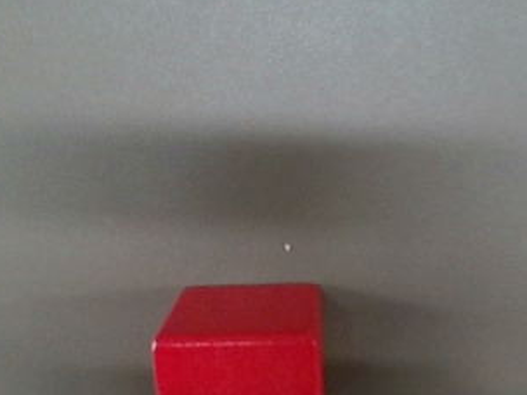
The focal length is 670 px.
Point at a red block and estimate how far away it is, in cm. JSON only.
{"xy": [238, 347], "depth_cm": 19.5}
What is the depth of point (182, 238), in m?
0.235
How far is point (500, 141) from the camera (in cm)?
22.3
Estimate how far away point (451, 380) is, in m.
0.246
